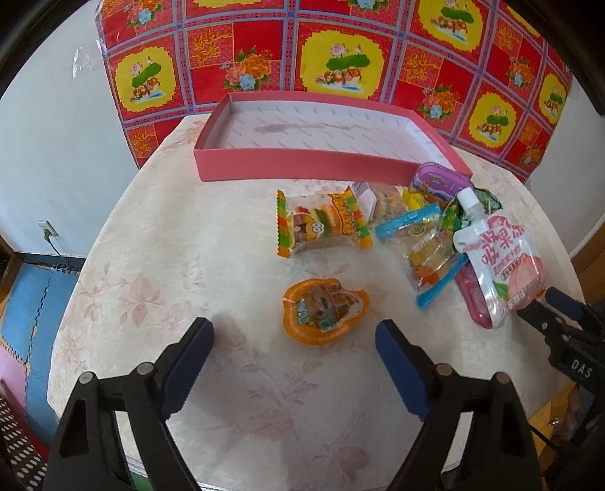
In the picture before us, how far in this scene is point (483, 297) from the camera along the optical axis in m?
0.115

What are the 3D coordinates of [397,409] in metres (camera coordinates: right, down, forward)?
(0.058, 0.084, 0.098)

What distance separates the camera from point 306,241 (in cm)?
13.6

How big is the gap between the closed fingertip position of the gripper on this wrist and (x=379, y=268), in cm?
6.7

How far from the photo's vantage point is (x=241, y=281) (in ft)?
0.452

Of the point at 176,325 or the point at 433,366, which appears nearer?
the point at 433,366

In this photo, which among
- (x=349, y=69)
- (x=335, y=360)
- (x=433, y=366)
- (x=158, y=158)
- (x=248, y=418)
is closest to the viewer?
(x=433, y=366)

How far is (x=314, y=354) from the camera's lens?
4.56 inches

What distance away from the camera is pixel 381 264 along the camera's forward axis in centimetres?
15.1

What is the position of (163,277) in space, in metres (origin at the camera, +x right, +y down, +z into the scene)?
(-0.084, 0.013, 0.133)

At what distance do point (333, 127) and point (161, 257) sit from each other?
0.249 m

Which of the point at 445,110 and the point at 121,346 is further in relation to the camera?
the point at 445,110

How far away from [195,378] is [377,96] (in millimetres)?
382

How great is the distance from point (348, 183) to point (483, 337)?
0.173 metres

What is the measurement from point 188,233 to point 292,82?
261 mm

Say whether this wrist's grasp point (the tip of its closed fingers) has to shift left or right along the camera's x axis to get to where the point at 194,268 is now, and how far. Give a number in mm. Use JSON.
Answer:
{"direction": "left", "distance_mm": 64}

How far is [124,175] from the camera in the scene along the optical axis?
377 millimetres

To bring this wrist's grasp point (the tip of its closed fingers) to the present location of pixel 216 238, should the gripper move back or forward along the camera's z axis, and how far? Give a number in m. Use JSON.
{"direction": "forward", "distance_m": 0.024}

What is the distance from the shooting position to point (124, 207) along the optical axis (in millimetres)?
164

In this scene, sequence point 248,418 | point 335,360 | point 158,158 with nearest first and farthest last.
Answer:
point 248,418 < point 335,360 < point 158,158

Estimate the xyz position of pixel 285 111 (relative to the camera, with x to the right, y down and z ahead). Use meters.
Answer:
(-0.011, -0.206, 0.281)

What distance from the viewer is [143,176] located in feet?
0.619

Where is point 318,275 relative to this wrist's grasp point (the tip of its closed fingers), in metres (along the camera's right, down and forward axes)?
(0.016, -0.023, 0.013)

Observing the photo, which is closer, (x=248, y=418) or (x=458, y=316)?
(x=248, y=418)

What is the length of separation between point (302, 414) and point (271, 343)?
42mm

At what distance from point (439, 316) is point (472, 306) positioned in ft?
0.098

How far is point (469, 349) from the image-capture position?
0.116 metres
